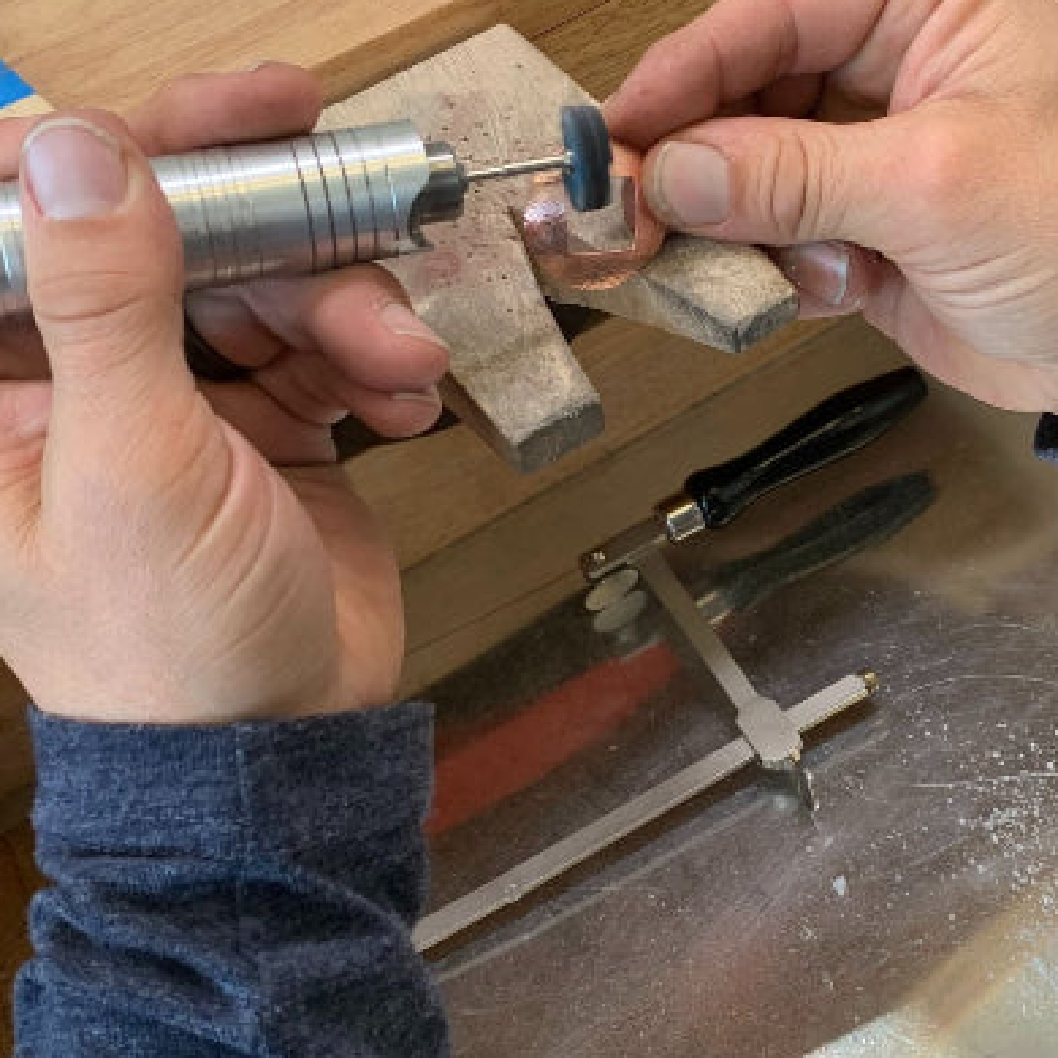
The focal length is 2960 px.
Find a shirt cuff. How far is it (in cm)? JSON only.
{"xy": [234, 782], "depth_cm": 76.3}
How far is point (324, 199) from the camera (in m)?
0.783
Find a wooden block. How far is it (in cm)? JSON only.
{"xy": [503, 275], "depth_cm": 83.6}
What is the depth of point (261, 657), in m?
0.773
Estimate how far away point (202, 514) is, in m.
0.753
